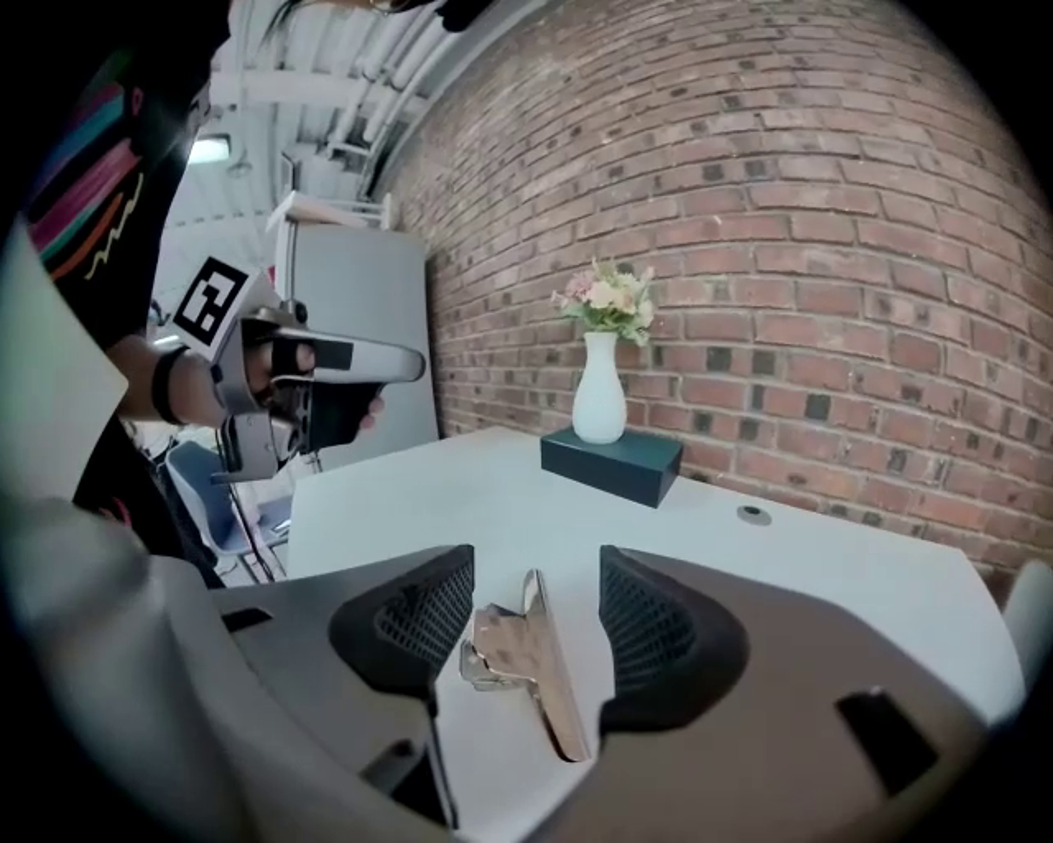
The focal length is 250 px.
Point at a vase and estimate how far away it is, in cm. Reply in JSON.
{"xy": [598, 417], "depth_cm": 44.2}
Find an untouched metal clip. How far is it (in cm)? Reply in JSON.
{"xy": [514, 651], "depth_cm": 15.1}
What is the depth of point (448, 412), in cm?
113.5
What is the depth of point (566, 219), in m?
0.506
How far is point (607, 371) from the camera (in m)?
0.432
